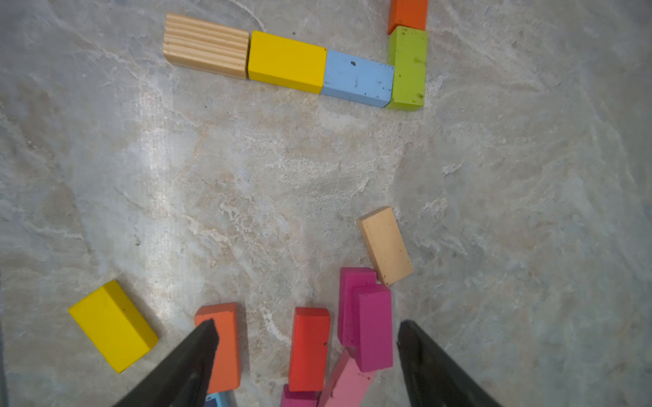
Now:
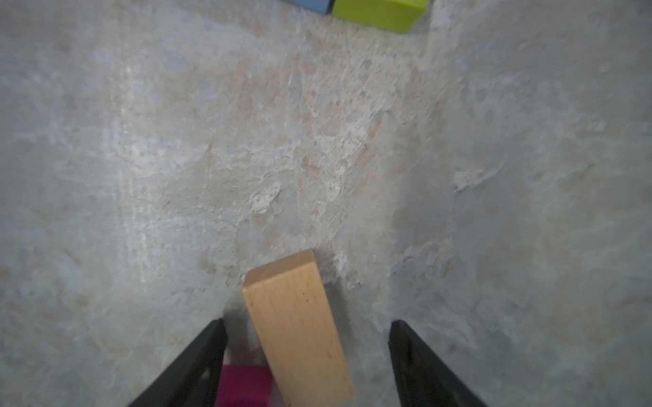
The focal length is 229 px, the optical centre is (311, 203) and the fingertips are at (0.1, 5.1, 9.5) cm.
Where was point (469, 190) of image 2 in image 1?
[450, 174]
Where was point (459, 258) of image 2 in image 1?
[450, 207]
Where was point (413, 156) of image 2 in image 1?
[423, 161]
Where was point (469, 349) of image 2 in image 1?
[463, 255]
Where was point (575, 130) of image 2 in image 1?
[493, 143]
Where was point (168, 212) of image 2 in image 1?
[323, 193]
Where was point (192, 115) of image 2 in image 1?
[332, 151]
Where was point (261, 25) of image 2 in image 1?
[357, 114]
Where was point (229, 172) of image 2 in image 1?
[347, 174]
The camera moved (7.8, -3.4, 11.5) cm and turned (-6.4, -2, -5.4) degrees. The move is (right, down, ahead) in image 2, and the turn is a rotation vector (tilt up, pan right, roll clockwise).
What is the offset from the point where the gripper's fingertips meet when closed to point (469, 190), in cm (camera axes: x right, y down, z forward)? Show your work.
Same point in image 1: (450, 174)
Lens distortion: small
With the camera's turn undone = (450, 174) rotated by (6.4, 2, 5.4) degrees = (467, 161)
Shift in y = 161 - 190 = -29 px
Pixels from centre = 161 - 203 = -42 px
Depth = (focal length · move down - pixels from centre · move ahead) / shift = (229 · (-3.4) - (-42) · 11.5) / (-29) = (-778.6 - (-483)) / (-29) = -295.6 / (-29) = 10.2 cm
Right of the camera = (x - centre x) · depth / focal length = (469 - 311) · 10.2 / 229 = 7.0 cm
Down from the camera = (y - centre y) · depth / focal length = (190 - 203) · 10.2 / 229 = -0.6 cm
From the fingertips = (right, down, depth) - fingertips = (7.0, -0.6, 10.2) - (0.1, 5.1, 9.5) = (6.9, -5.7, 0.7) cm
Would closing now pinch that exact spot? no
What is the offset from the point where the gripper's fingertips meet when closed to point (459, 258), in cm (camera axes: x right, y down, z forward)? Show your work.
Same point in image 1: (450, 207)
Lens distortion: small
With the camera's turn undone = (450, 207) rotated by (6.4, 2, 5.4) degrees = (462, 195)
Shift in y = 195 - 258 = -63 px
Pixels from centre = 195 - 203 = -8 px
Depth = (focal length · move down - pixels from centre · move ahead) / shift = (229 · (-3.4) - (-8) · 11.5) / (-63) = (-778.6 - (-92)) / (-63) = -686.6 / (-63) = 10.9 cm
Right of the camera = (x - centre x) · depth / focal length = (459 - 311) · 10.9 / 229 = 7.0 cm
Down from the camera = (y - centre y) · depth / focal length = (258 - 203) · 10.9 / 229 = 2.6 cm
From the fingertips = (right, down, depth) - fingertips = (7.0, 2.6, 10.9) - (0.1, 5.1, 9.5) = (6.9, -2.5, 1.4) cm
Would closing now pinch that exact spot? no
